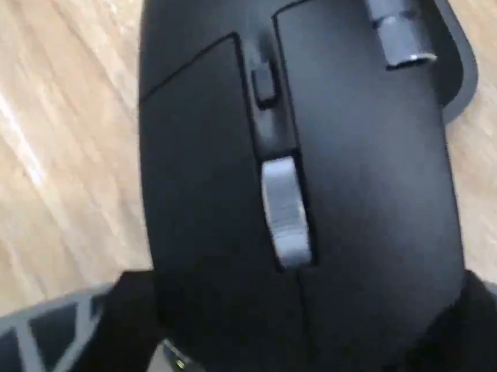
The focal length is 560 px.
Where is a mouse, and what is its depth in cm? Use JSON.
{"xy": [296, 172], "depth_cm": 9.3}
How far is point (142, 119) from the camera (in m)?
0.109
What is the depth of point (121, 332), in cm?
9.1
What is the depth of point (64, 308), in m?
0.089
